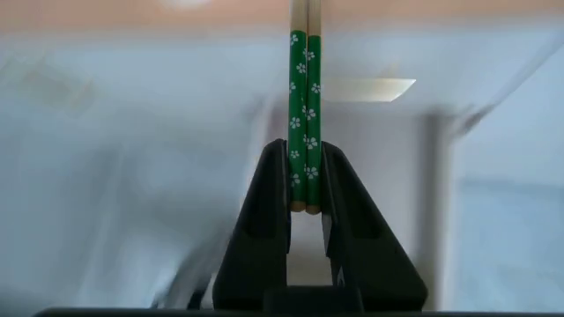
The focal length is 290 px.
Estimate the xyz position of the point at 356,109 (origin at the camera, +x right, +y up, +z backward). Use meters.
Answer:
(0.144, 0.089, -0.546)

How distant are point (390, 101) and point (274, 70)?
0.208 metres

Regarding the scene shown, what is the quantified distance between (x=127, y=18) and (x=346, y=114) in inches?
15.84

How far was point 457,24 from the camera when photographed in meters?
0.267

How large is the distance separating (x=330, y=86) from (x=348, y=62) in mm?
87

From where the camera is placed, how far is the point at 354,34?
311 mm

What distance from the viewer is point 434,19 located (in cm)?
26.8

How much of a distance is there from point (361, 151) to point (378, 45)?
1.097 ft

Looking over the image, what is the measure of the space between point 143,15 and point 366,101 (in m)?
0.361

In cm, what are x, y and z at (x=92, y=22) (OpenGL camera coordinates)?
(-24.0, 17.0, -36.1)

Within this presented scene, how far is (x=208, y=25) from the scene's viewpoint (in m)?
0.321

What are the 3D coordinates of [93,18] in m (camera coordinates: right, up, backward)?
(-0.237, 0.174, -0.361)

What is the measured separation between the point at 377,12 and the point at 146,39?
303 millimetres

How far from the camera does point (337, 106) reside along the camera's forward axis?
538mm

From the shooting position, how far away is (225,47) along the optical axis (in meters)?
0.386

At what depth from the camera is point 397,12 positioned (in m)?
0.271

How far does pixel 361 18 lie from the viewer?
0.284 metres

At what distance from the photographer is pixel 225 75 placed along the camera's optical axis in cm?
47.3
